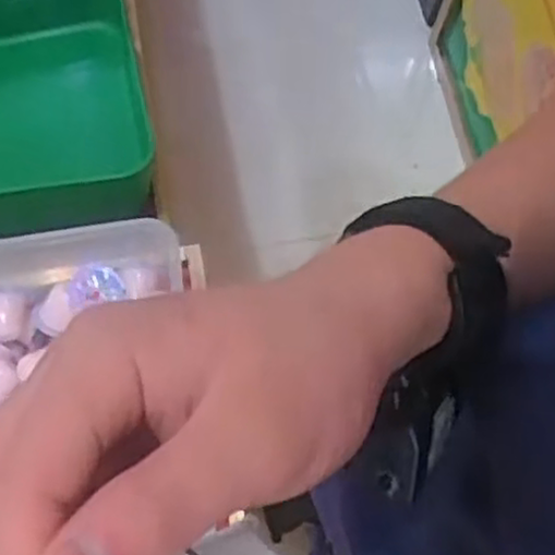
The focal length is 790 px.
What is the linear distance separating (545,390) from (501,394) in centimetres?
2.7

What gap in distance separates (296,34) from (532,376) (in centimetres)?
163.1

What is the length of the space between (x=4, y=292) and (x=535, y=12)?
932mm

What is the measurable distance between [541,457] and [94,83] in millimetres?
746

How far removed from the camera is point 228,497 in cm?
18.6

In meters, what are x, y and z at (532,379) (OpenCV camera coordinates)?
(0.085, 0.034, 0.277)

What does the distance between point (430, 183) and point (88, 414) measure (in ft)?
4.94

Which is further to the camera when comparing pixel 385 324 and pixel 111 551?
pixel 385 324

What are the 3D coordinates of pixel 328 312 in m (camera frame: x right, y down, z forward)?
(0.014, 0.009, 0.223)

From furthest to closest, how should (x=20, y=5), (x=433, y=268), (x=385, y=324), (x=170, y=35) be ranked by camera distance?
(x=170, y=35) → (x=20, y=5) → (x=433, y=268) → (x=385, y=324)

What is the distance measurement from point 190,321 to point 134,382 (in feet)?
0.07

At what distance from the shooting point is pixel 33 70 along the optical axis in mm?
887

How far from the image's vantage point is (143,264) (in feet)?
2.19

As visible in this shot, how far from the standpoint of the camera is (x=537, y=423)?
0.26 metres

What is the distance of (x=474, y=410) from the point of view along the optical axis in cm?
30.8

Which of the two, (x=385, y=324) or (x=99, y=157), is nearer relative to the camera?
(x=385, y=324)

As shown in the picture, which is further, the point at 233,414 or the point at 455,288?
the point at 455,288

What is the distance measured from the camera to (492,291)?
27.3 cm

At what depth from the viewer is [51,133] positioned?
0.88 metres

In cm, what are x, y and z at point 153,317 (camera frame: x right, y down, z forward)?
(-3.1, 1.0, 19.7)

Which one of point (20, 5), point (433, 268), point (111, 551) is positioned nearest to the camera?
point (111, 551)

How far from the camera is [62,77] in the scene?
0.89 metres

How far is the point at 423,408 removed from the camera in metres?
0.29
